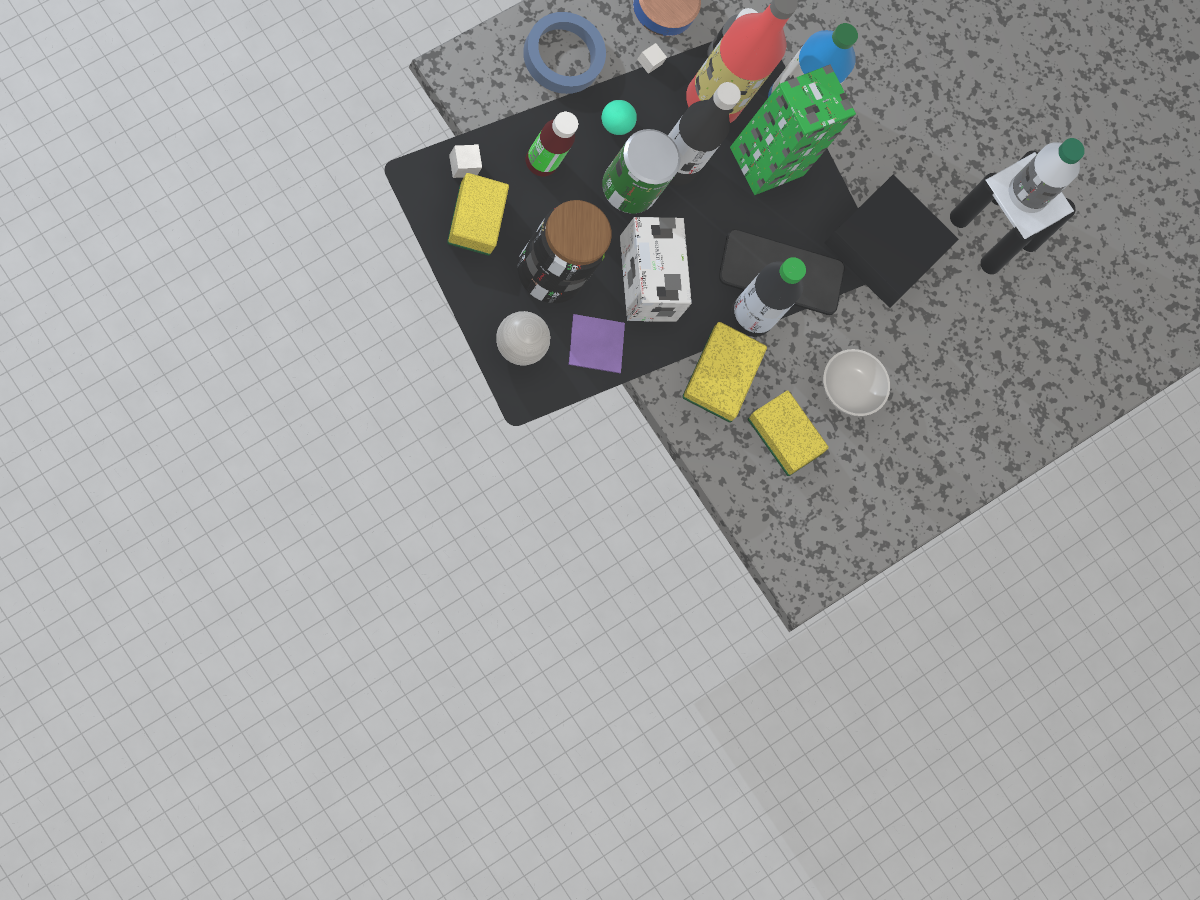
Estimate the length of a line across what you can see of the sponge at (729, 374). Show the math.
Physical size: about 7.2 cm
Edge pixels: (698, 360), (750, 383)
Size in pixels = sqrt((750 - 698)^2 + (383 - 360)^2) = 57 px
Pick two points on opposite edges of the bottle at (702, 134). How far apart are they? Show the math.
Physical size: about 5.9 cm
Edge pixels: (680, 118), (718, 146)
Size in pixels = sqrt((718 - 680)^2 + (146 - 118)^2) = 47 px
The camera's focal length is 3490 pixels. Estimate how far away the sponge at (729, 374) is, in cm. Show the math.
Depth = focal length * physical size / size in pixels = 3490 * 7.2 / 57 = 440.8 cm
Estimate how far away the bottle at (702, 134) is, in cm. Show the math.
Depth = focal length * physical size / size in pixels = 3490 * 5.9 / 47 = 438.1 cm
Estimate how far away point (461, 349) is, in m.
5.163
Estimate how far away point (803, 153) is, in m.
4.412
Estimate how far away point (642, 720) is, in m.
5.062
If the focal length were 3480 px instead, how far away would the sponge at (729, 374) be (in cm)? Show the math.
Depth = focal length * physical size / size in pixels = 3480 * 7.2 / 57 = 439.6 cm
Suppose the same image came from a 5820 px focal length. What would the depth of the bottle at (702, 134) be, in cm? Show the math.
Depth = focal length * physical size / size in pixels = 5820 * 5.9 / 47 = 730.6 cm
